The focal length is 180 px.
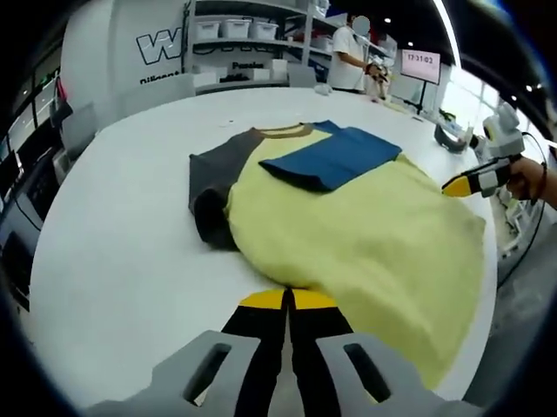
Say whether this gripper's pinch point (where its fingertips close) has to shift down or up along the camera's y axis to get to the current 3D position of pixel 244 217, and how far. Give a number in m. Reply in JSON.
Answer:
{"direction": "up", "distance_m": 0.042}

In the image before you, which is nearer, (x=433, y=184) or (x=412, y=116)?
(x=433, y=184)

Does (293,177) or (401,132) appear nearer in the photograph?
(293,177)

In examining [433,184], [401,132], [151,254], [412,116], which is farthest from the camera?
[412,116]

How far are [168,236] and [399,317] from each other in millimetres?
209

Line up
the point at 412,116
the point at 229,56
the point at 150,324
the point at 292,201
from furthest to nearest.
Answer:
the point at 229,56 > the point at 412,116 > the point at 292,201 > the point at 150,324

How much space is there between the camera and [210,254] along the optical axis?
0.14 metres

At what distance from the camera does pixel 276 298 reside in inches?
3.74

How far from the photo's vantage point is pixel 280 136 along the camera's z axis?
30.6 centimetres

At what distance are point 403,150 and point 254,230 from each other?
40.9cm

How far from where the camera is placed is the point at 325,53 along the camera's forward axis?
1952mm

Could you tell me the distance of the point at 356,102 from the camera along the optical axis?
2.808 ft

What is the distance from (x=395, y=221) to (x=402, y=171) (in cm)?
14.7

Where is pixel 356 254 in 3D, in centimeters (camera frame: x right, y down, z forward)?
(6.3, 3.9, 14.5)

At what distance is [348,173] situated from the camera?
0.23 m

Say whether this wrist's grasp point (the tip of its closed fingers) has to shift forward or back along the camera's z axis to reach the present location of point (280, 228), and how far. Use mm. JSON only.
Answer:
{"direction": "forward", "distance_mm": 34}

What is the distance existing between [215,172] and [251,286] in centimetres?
14.5

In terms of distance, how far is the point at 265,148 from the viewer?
26.7 cm

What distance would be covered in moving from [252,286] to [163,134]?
395 millimetres

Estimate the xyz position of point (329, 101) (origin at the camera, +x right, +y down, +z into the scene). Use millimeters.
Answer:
(211, -484, 714)

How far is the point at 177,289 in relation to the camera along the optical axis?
0.11m

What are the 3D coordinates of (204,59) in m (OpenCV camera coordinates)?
(-1.042, -1.975, 1.680)

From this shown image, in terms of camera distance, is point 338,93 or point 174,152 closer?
point 174,152

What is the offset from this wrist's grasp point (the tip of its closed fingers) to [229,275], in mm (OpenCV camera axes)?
(-38, 0, 4)

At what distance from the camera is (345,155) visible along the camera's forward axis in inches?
10.71

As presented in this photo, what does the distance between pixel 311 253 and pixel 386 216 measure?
10.4 cm

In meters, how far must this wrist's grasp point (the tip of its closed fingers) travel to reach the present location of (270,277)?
0.007
